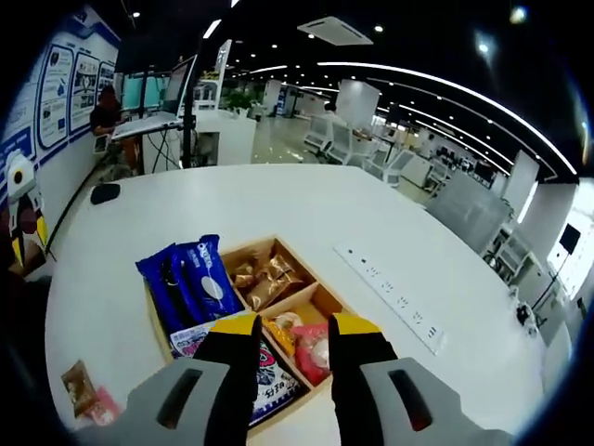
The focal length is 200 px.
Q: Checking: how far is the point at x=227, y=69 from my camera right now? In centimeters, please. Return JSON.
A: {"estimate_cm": 403}
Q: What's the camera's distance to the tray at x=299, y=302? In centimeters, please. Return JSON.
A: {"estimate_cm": 23}
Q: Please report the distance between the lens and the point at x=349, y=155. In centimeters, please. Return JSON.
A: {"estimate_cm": 243}
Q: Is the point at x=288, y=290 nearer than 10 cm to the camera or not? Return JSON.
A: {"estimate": false}
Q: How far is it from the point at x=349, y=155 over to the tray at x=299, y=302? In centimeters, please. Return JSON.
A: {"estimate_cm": 253}
